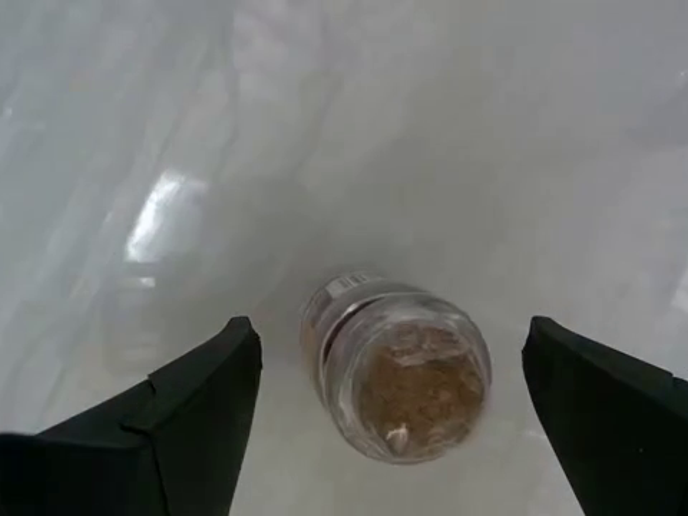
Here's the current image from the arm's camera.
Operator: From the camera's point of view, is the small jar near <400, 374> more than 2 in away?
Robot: yes
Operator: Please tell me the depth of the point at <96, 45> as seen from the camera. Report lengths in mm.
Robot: about 124 mm
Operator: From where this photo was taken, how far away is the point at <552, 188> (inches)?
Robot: about 6.2 in
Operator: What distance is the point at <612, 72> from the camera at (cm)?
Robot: about 15.7 cm
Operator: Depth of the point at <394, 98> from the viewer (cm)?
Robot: about 14.2 cm
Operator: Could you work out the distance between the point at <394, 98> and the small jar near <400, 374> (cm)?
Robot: about 8.8 cm
